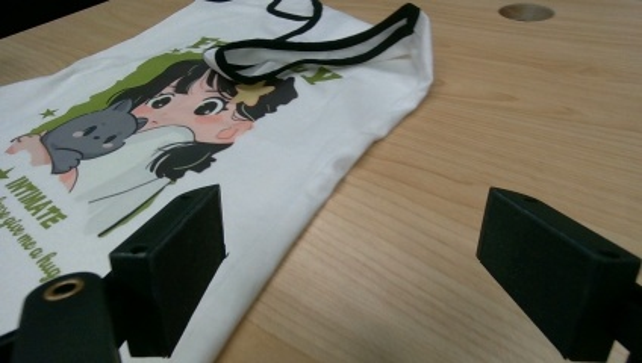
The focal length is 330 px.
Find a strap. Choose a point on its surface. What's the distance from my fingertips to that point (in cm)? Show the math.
Where the fingertips would meet: at (346, 200), depth ~ 11.2 cm
Strap: at (250, 61), depth ~ 27.0 cm
Forward = object depth - fingertip depth = 27.0 - 11.2 = 15.8 cm
Right of the fingertips ~ -6.6 cm
Down from the fingertips ~ -10.5 cm
Total distance = sqrt(forward**2 + right**2 + down**2) = sqrt(15.8**2 + (-6.6)**2 + (-10.5)**2) = 20.1 cm
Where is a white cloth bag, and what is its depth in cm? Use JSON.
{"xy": [344, 68], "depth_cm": 27.2}
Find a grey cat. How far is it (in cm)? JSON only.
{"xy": [90, 136], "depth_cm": 23.9}
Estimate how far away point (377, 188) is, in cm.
18.0
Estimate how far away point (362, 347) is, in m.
0.124
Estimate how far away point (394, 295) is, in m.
0.138
